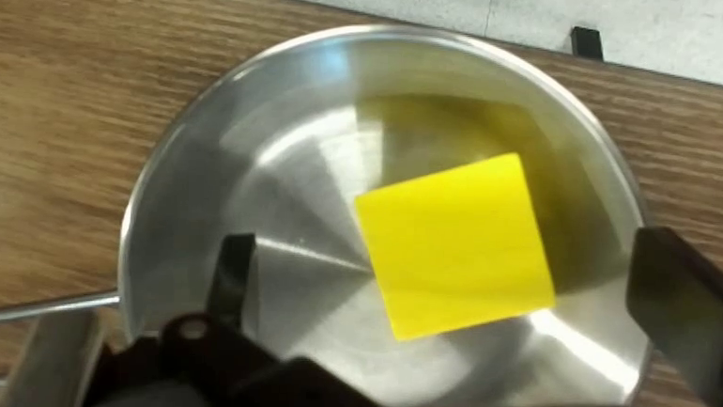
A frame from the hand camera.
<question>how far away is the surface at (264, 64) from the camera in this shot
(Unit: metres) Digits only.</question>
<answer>0.170</answer>
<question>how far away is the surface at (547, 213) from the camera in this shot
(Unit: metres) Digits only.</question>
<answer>0.189</answer>
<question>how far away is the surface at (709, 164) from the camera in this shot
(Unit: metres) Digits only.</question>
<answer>0.190</answer>
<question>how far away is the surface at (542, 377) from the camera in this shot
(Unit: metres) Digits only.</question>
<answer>0.197</answer>
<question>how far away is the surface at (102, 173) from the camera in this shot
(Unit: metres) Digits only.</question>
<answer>0.200</answer>
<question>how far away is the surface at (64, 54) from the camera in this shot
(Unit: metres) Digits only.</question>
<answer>0.193</answer>
